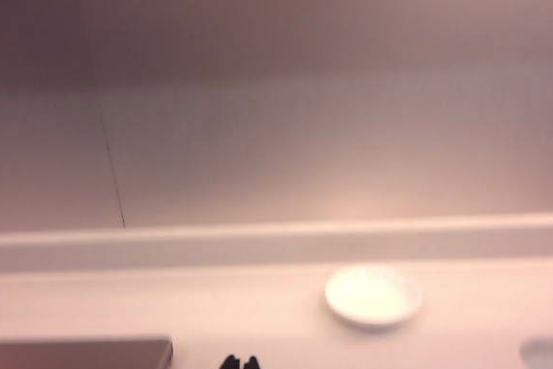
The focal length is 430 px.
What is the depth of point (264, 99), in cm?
50.8
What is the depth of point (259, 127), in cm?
52.1
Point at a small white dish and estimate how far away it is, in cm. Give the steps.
Pixel: (374, 296)
Endpoints: (324, 298), (421, 298)
Size in pixels = 421 - 324 = 97 px
Real size ≈ 10.2 cm
Depth = focal length × real size / size in pixels = 430 × 10.2 / 97 = 45.2 cm
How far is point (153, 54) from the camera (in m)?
0.49
